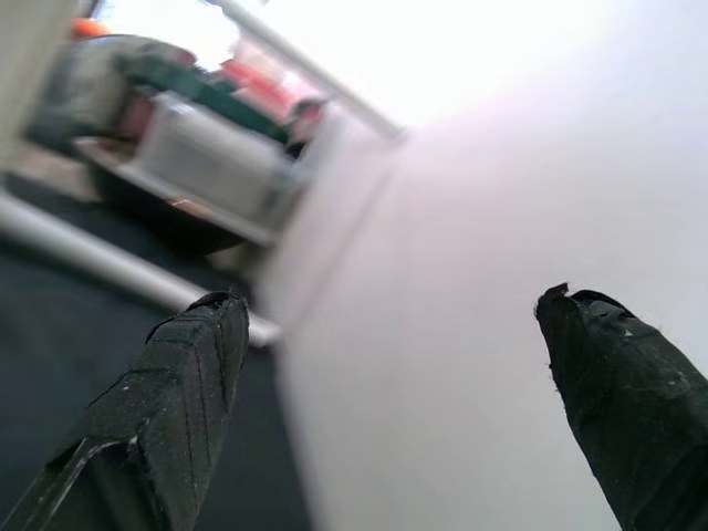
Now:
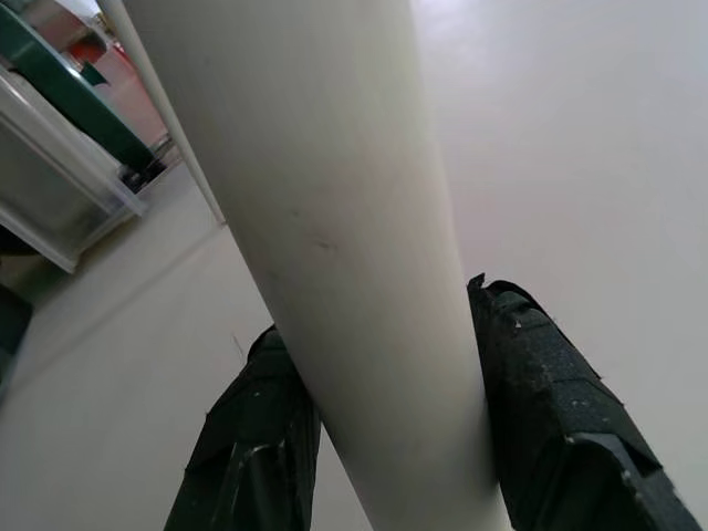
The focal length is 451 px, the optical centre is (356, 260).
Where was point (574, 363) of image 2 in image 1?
on the gripper
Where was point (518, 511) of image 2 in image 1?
on the gripper
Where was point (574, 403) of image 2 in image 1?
on the gripper
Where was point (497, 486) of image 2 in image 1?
on the gripper
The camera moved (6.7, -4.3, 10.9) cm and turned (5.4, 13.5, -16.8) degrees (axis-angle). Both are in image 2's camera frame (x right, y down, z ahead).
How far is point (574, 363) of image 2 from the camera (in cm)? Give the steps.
Same point in image 1: it moves with the camera, so can't triangulate
Estimated depth ≈ 6.4 cm
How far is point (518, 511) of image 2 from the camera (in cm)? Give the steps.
Same point in image 1: it moves with the camera, so can't triangulate
Estimated depth ≈ 6.6 cm
